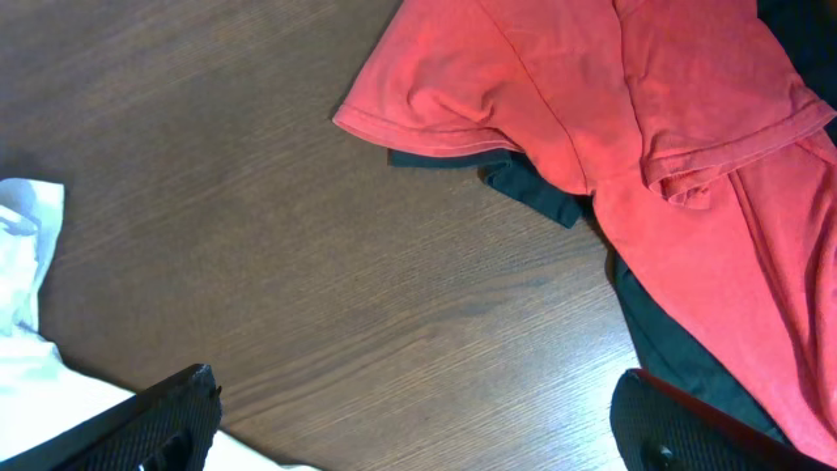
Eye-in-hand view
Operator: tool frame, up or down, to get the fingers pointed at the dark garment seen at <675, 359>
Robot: Down.
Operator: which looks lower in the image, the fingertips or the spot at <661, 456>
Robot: The spot at <661, 456>.
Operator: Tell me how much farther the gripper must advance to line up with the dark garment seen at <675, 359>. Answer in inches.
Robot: 7.2 in.
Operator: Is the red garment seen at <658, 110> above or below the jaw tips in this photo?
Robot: Above.
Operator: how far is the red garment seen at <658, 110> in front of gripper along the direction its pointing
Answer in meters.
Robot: 0.266 m.
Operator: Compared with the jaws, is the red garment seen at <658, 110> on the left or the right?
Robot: Right.
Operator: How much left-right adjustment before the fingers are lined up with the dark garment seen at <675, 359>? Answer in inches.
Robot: 7.8 in to the right.
